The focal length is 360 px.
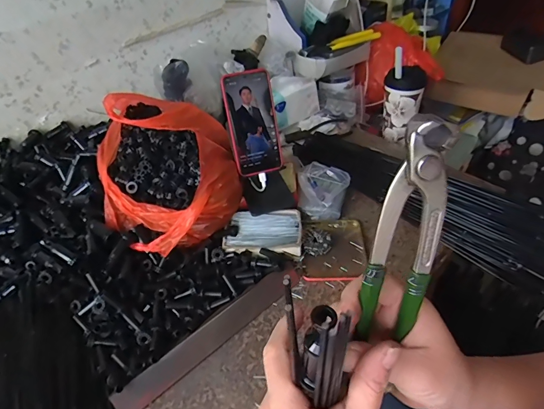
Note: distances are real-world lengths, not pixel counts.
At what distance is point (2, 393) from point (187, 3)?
0.762m

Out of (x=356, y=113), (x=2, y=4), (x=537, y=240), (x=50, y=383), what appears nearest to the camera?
(x=50, y=383)

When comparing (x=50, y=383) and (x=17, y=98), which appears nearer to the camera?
(x=50, y=383)

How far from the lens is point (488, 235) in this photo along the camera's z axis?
551mm

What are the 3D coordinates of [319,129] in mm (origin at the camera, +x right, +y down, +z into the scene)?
(111, -176, 832)

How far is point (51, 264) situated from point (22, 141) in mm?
314

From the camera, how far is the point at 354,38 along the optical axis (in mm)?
867

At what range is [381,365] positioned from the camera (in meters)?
0.212

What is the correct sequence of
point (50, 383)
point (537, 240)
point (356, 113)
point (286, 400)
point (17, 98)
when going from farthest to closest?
1. point (356, 113)
2. point (17, 98)
3. point (537, 240)
4. point (50, 383)
5. point (286, 400)

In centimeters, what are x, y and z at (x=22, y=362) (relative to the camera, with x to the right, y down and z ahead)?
(-29.7, 18.8, 42.9)

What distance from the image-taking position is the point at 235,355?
479 mm

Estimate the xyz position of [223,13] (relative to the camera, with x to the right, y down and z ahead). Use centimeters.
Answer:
(-11.7, -45.6, 83.6)

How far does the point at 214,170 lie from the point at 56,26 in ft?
1.388

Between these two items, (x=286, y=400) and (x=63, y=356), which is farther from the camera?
(x=63, y=356)

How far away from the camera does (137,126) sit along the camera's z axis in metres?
0.594

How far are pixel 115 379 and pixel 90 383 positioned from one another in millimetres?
28

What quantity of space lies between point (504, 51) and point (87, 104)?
1106 millimetres

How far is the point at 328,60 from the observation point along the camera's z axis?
0.834 m

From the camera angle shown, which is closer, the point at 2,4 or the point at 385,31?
the point at 2,4

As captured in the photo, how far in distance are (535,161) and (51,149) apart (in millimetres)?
1365

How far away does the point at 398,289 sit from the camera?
244 millimetres

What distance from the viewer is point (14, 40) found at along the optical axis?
2.042 ft

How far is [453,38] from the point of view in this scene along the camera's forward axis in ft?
3.561
